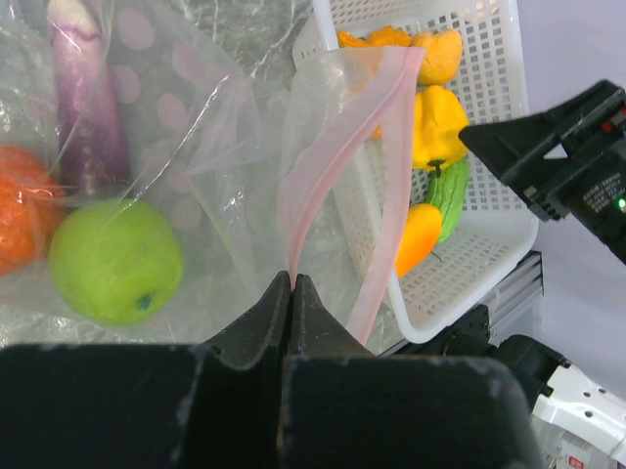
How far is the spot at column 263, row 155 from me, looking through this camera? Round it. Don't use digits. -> thirty-seven centimetres
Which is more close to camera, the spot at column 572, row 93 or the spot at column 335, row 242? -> the spot at column 335, row 242
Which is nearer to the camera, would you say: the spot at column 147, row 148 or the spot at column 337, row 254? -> the spot at column 147, row 148
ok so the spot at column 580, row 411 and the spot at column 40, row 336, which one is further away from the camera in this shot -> the spot at column 580, row 411
